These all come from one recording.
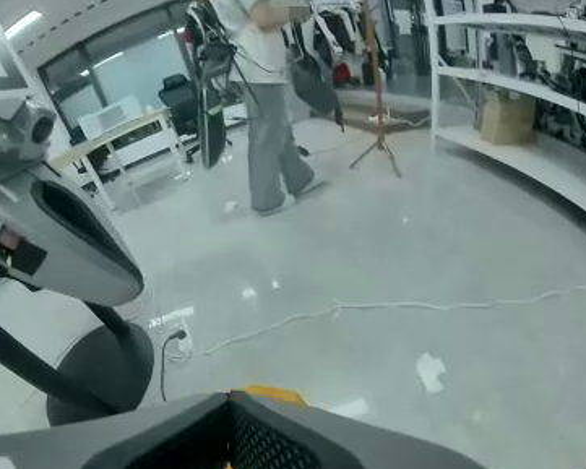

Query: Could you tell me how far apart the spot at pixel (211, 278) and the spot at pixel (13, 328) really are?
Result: 59 inches.
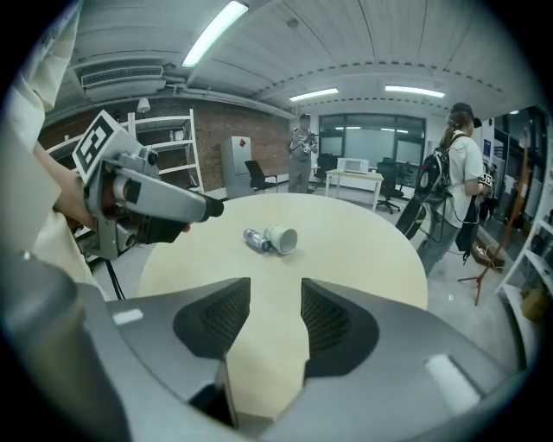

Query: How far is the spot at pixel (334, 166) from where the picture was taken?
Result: 161 inches.
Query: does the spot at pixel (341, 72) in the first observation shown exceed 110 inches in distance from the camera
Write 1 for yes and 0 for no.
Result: 1
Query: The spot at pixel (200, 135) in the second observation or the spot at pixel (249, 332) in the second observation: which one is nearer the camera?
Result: The spot at pixel (249, 332) in the second observation.
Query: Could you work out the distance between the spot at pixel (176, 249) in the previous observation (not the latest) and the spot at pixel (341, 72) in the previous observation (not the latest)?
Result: 172 inches.
